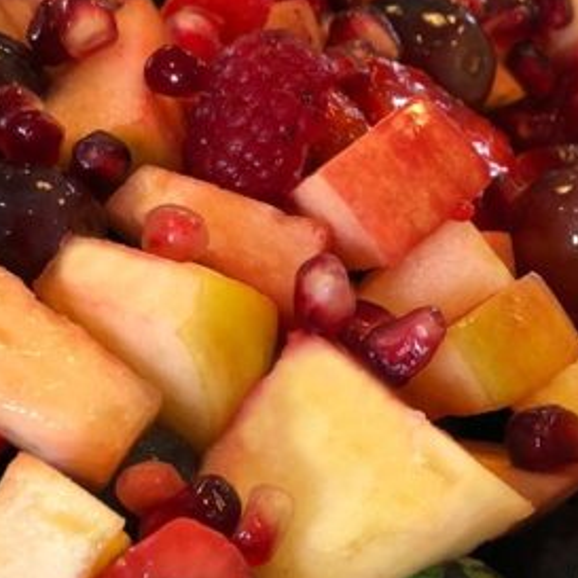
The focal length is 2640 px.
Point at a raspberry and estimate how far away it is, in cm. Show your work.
Pixel: (259, 115)
Edge pixels: (229, 189), (293, 34)
Apparent size = √((293 - 229)² + (189 - 34)²) = 168 px
Actual size ≈ 2.3 cm
Depth = focal length × actual size / apparent size = 2640 × 2.3 / 168 = 36.1 cm
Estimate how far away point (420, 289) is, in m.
0.35
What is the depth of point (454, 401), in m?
0.34
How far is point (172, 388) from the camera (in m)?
0.34
